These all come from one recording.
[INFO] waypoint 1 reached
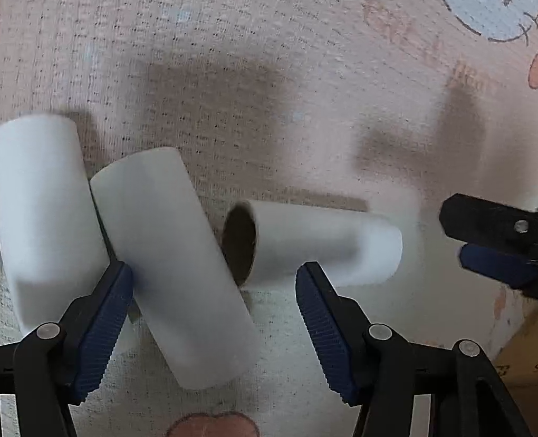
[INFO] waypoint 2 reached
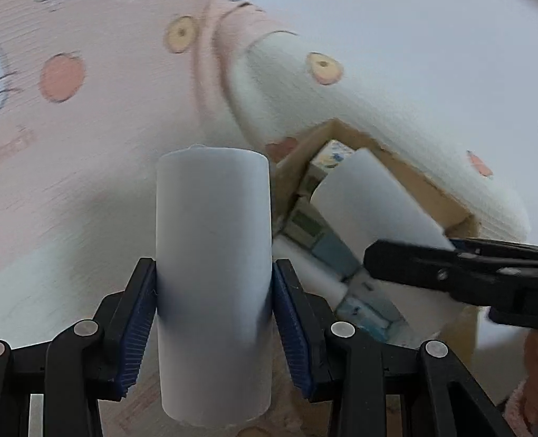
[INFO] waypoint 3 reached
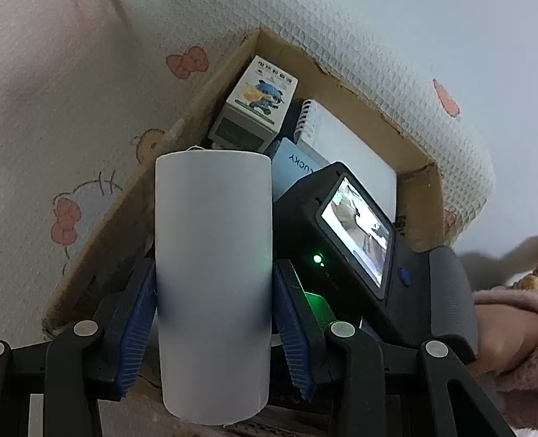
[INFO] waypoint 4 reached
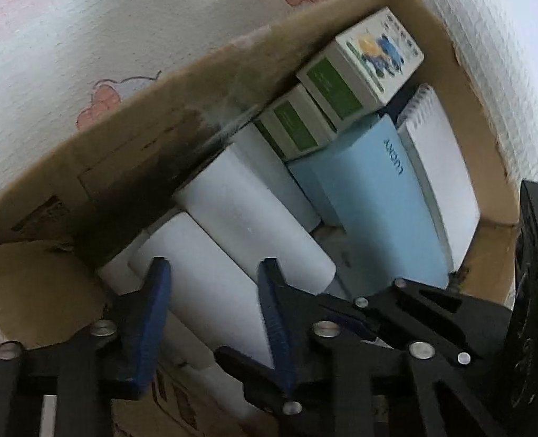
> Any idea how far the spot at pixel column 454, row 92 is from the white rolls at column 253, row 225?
Around 18.3 centimetres.
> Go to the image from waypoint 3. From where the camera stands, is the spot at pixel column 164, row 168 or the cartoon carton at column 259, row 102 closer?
The spot at pixel column 164, row 168, it seems.
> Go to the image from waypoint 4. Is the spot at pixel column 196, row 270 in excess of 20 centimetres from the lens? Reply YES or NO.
NO.
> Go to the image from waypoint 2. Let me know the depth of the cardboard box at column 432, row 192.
It's about 39.4 centimetres away.
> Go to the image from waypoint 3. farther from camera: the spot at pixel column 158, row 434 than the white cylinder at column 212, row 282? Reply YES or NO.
YES.
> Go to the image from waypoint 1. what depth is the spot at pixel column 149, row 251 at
Somewhere near 10.1 centimetres.
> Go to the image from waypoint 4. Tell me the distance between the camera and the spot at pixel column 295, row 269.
Somewhere near 17.1 centimetres.
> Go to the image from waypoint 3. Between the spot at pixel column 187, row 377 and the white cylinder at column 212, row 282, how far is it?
About 3.6 centimetres.
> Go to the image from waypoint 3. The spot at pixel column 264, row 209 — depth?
I'd estimate 11.0 centimetres.
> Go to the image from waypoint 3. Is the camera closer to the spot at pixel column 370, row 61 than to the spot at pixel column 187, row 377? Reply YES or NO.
NO.
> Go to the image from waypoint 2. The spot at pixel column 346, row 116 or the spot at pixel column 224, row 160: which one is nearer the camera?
Going with the spot at pixel column 224, row 160.
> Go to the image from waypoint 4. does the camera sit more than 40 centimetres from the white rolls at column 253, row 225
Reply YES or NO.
NO.
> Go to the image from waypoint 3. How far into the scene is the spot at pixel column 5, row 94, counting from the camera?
About 24.7 centimetres from the camera.
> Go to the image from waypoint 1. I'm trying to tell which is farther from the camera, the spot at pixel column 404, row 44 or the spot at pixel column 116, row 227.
My answer is the spot at pixel column 404, row 44.
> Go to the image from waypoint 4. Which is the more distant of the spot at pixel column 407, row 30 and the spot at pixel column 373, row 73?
Farther: the spot at pixel column 407, row 30
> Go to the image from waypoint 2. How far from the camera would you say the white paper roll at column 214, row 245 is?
It's about 10.1 centimetres away.
